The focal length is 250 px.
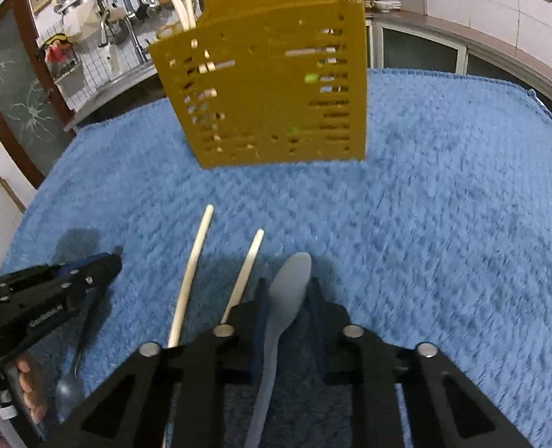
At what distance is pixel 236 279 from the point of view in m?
0.151

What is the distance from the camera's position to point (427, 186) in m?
0.163

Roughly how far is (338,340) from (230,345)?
0.119 ft

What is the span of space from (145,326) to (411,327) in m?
0.166

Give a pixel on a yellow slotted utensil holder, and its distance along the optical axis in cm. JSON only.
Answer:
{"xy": [270, 94], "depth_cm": 15.8}

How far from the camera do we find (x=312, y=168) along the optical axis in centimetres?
19.7

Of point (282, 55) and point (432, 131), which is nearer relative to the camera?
point (282, 55)

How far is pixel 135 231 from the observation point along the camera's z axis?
19.6 centimetres

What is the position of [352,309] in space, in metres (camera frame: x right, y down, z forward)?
(0.042, 0.047, 0.126)

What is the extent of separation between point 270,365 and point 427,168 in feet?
0.612

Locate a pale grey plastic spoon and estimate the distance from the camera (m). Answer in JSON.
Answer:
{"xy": [286, 298], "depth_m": 0.121}

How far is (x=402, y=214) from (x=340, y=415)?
0.132 m

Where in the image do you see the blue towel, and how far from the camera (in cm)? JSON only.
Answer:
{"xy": [446, 238], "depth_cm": 13.6}

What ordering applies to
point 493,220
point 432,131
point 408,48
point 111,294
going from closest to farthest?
1. point 493,220
2. point 111,294
3. point 432,131
4. point 408,48

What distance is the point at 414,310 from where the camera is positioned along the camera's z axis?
0.116 meters

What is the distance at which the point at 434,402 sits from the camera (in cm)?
4.1

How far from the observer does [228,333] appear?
0.078 m

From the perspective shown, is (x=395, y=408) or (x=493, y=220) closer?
(x=395, y=408)

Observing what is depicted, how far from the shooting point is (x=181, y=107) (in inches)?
6.78

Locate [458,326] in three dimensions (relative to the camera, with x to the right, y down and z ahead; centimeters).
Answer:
(10.3, 6.0, 10.3)
